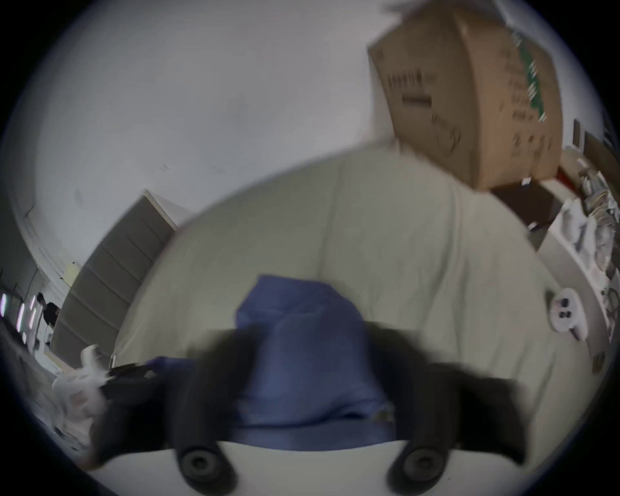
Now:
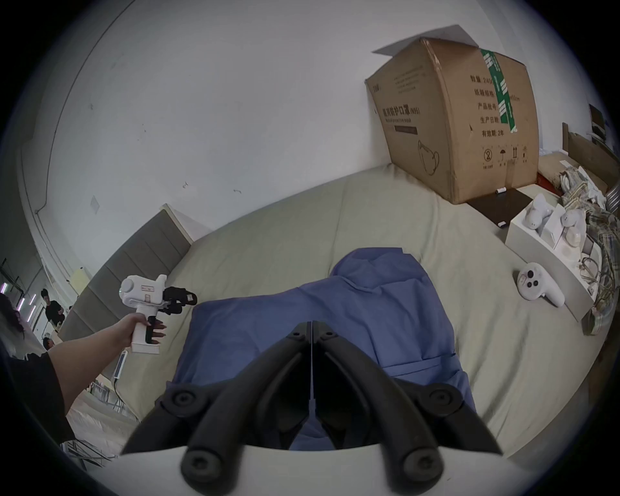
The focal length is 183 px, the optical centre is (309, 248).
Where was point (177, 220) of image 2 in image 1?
[158, 205]
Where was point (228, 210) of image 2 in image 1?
[211, 192]
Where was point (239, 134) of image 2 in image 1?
[220, 106]
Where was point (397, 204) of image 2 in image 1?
[408, 188]
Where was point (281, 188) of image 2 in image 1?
[269, 165]
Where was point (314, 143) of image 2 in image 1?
[305, 113]
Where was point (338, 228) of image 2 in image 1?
[334, 216]
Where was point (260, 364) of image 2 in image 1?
on the gripper
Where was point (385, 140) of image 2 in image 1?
[388, 113]
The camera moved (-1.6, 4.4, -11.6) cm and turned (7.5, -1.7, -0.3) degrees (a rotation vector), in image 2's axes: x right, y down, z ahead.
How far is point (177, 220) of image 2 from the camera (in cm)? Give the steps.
In image 1: (158, 205)
Lens distortion: too large to triangulate
Estimated depth ≈ 116.3 cm
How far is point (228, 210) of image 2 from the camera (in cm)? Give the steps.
In image 1: (211, 192)
Lens distortion: too large to triangulate
Estimated depth ≈ 114.2 cm
